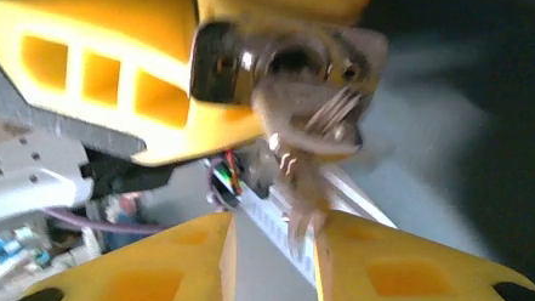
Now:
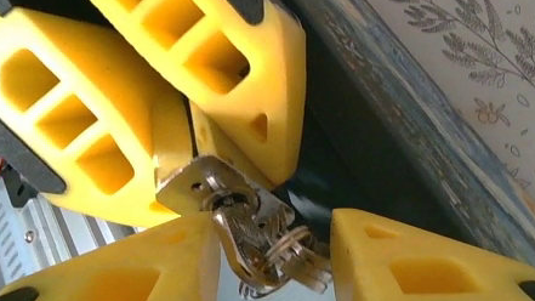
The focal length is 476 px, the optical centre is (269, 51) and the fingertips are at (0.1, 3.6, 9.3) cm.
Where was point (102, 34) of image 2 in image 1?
out of view
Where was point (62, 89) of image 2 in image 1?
[75, 51]
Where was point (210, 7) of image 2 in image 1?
out of view
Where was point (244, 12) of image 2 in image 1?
out of view
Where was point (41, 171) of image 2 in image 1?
[116, 139]
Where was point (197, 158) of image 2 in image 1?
[197, 38]
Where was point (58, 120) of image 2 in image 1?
[102, 84]
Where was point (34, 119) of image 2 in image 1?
[78, 94]
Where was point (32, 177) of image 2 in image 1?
[113, 149]
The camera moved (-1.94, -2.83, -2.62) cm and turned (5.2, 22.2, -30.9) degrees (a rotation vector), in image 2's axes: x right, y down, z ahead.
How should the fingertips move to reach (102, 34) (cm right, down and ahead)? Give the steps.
In image 1: out of view, so can't triangulate
Depth by eye ≈ 11.2 cm
Right of the camera = (x - centre x) · depth / focal length = (102 - 269) · 11.2 / 476 = -3.9 cm
Down from the camera = (y - centre y) · depth / focal length = (34 - 51) · 11.2 / 476 = -0.4 cm
Offset = (right, down, depth) - fingertips = (-3.9, -0.4, 11.2) - (0.1, 3.6, 9.3) = (-4.0, -4.0, 1.9) cm
If I closed now, would that point be between the fingertips? no
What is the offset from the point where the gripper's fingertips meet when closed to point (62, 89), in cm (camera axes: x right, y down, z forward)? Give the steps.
In image 1: (75, 51)
Lens distortion: small
With the camera's turn undone = (75, 51) rotated by (-5.2, -22.2, 30.9) degrees = (-157, -86)
Parallax in x = -157 - 62 = -219 px
Pixels from centre = -157 - 269 = -426 px
Depth = (focal length · move right - pixels from centre · move ahead) / parallax = (476 · (-1.94) - (-426) · (-2.62)) / (-219) = (-923.44 - 1116.12) / (-219) = -2039.56 / (-219) = 9.3 cm
Right of the camera = (x - centre x) · depth / focal length = (62 - 269) · 9.3 / 476 = -4.0 cm
Down from the camera = (y - centre y) · depth / focal length = (89 - 51) · 9.3 / 476 = 0.7 cm
Offset = (right, down, depth) - fingertips = (-4.0, 0.7, 9.3) - (0.1, 3.6, 9.3) = (-4.1, -2.9, 0.0) cm
If I closed now, would that point be between the fingertips? no
